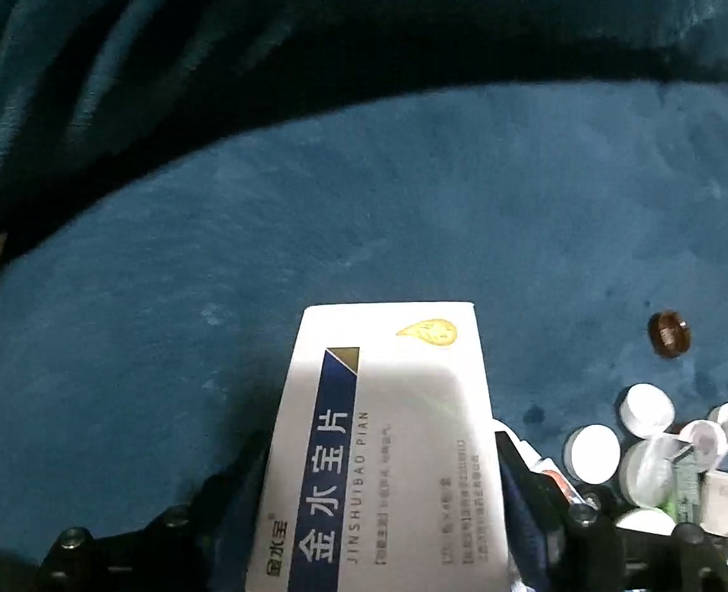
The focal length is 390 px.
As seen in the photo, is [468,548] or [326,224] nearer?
[468,548]

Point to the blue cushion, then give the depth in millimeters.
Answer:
(451,200), 201 millimeters

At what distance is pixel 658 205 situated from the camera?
215 mm

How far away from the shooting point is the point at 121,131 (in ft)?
0.69

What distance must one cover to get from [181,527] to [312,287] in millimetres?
123

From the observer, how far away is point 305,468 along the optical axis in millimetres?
94

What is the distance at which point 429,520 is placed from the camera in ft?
0.26

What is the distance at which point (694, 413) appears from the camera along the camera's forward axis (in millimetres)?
156

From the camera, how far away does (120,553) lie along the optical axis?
0.191 feet

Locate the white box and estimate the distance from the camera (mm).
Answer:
(380, 455), 96 mm

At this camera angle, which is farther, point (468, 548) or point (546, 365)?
point (546, 365)

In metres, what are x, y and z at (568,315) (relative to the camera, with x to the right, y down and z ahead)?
(0.101, 0.008, 0.176)

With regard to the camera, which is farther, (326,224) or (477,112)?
(477,112)

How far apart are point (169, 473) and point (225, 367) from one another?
5.3 cm

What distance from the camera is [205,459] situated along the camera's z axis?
0.468 feet

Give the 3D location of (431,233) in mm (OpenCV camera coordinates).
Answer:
(33, -31, 192)

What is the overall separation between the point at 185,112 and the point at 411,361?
22.7 cm

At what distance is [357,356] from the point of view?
0.12 metres

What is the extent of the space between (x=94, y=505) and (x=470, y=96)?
12.75 inches
